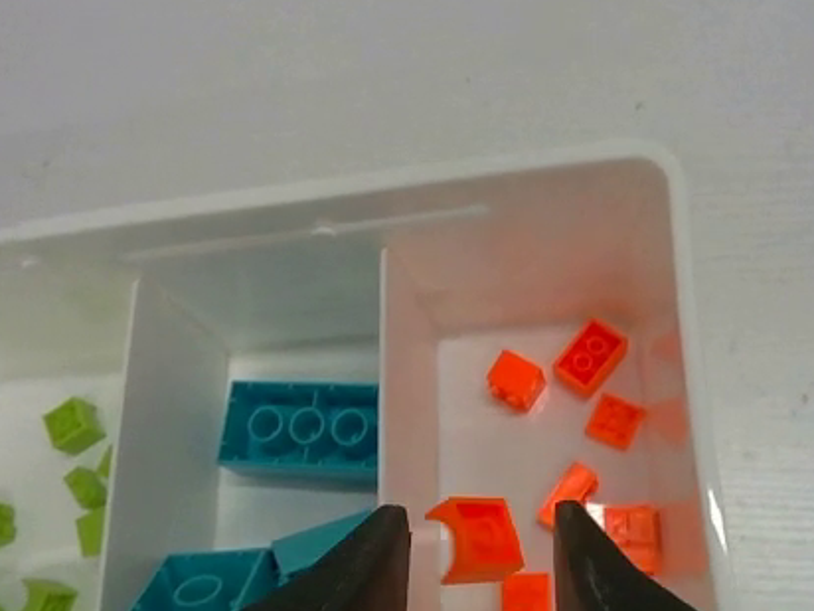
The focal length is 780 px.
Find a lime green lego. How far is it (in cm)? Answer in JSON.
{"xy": [76, 432], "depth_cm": 30.5}
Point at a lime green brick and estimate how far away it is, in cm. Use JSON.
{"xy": [50, 600], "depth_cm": 29.0}
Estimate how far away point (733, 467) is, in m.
0.27
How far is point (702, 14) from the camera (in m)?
0.33
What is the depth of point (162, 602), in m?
0.21
